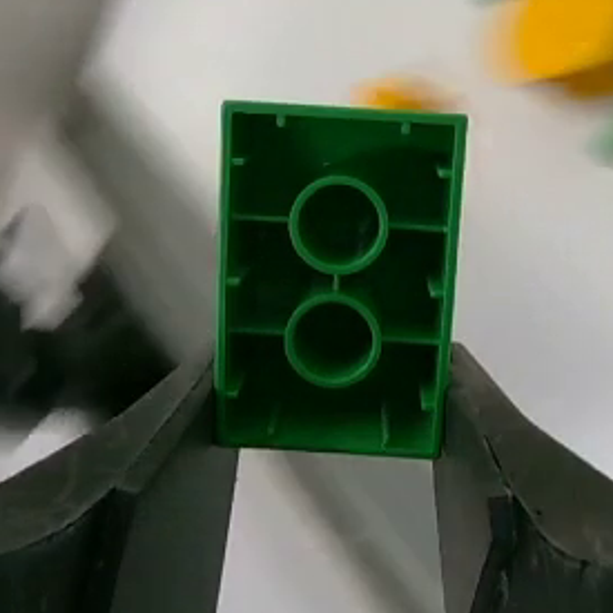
Operator: How much is the width of the green brick located at <337, 195>? No need to be exact.
Robot: Approximately 3 cm
Operator: Give me the depth of the green brick located at <337, 195>. No need to be exact.
Robot: Approximately 13 cm
Operator: How long is the green brick located at <337, 195> in reality? No need to be exact.
Robot: Approximately 5 cm
